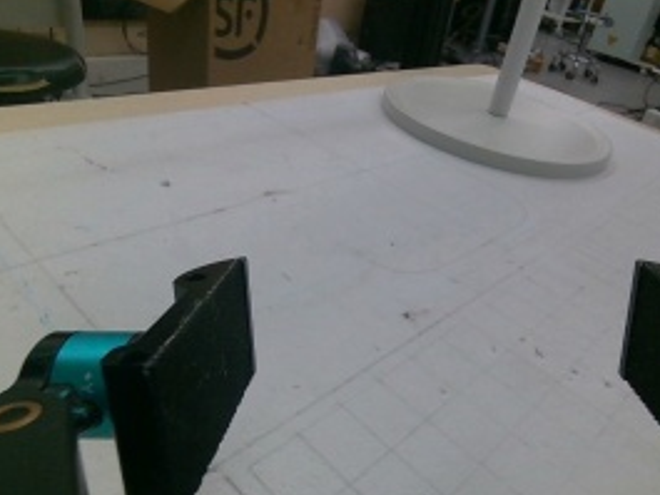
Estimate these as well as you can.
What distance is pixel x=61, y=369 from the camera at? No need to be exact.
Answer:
Close to 8 cm.
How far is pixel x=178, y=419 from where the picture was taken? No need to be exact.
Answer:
7 cm from the camera.
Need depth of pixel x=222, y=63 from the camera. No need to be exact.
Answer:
176 cm or so.
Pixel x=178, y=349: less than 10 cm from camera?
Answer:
Yes
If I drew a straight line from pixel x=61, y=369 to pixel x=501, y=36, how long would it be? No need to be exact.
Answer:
Approximately 420 cm.
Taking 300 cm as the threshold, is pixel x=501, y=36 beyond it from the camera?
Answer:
Yes
